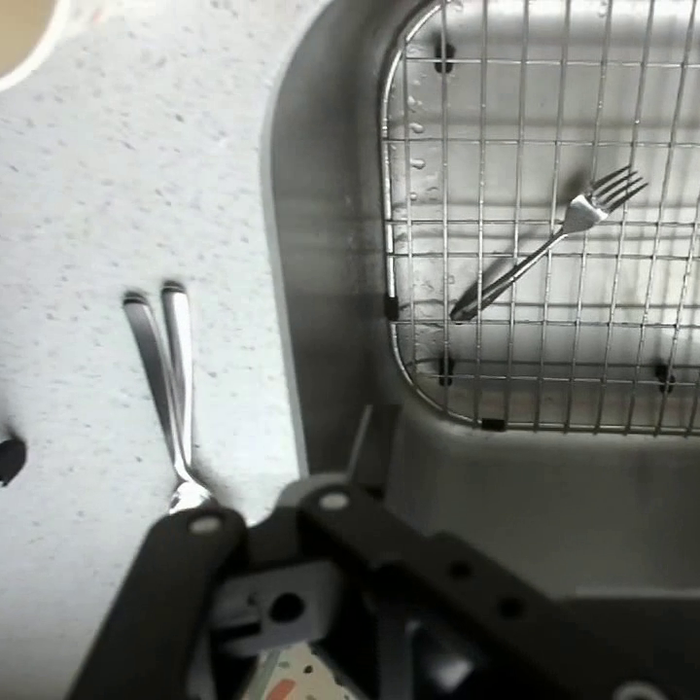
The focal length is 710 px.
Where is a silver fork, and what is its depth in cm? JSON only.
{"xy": [621, 183], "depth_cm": 50.9}
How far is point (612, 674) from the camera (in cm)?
7.2
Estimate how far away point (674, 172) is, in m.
0.530
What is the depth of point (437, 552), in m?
0.095
